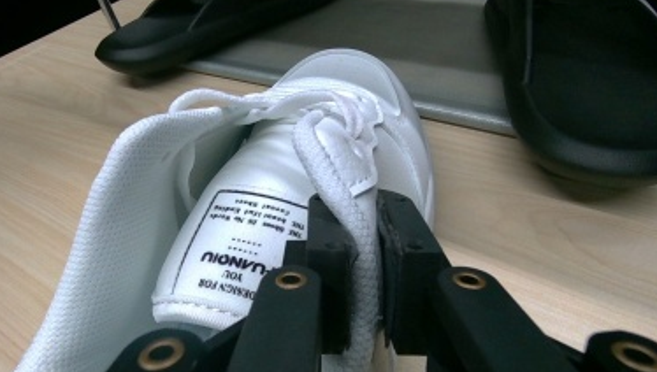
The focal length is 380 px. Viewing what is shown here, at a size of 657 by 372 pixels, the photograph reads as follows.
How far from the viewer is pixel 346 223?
0.291ft

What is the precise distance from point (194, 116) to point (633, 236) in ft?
0.69

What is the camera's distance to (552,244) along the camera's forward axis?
18.9cm

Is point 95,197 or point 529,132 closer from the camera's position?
point 95,197

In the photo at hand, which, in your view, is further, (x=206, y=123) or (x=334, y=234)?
(x=206, y=123)

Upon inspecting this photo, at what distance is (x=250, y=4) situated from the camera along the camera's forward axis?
0.37m

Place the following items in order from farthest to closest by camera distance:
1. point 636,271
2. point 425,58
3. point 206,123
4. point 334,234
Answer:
point 425,58 → point 636,271 → point 206,123 → point 334,234

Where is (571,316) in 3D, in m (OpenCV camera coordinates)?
(0.104, 0.056, 0.163)

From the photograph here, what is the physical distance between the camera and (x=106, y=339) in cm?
8.5

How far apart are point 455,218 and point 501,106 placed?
0.10m

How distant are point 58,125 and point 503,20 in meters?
0.37

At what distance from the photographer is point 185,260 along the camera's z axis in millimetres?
93

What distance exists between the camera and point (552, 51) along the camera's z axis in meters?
0.26

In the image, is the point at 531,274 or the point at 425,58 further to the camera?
the point at 425,58

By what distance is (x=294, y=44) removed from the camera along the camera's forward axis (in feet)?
1.21

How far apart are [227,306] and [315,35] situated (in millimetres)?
339

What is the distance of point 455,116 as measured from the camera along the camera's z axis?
0.26 m

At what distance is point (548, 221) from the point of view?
0.20 m

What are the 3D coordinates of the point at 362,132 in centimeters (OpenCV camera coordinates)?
(1.1, -1.8, 12.8)

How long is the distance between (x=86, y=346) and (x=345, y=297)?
5.8 centimetres

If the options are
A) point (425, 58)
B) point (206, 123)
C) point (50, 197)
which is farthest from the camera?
point (425, 58)

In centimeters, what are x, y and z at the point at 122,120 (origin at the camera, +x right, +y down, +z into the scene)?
(-17.0, -5.4, 31.2)

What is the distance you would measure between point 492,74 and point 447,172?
11.3 centimetres
